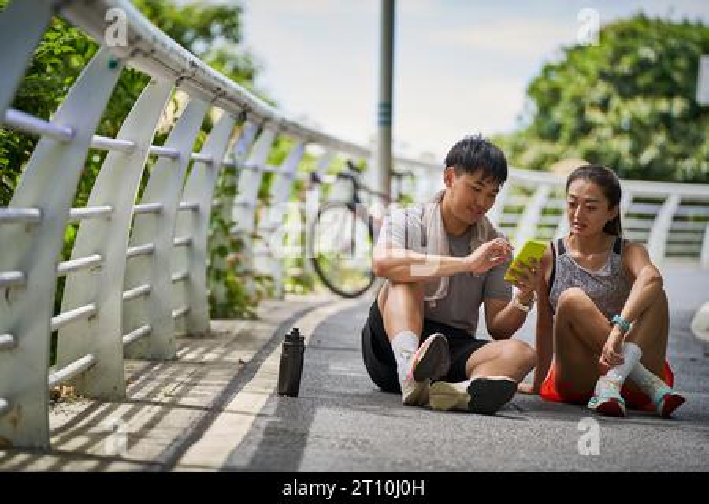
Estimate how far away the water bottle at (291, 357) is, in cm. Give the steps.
Edges: (295, 326), (287, 396)
Actual size ≈ 31.5 cm
Apparent size = √((295 − 287)² + (396 − 326)²) = 70 px
Focal length ≈ 1430 px
Depth = focal length × actual size / apparent size = 1430 × 31.5 / 70 = 643.5 cm
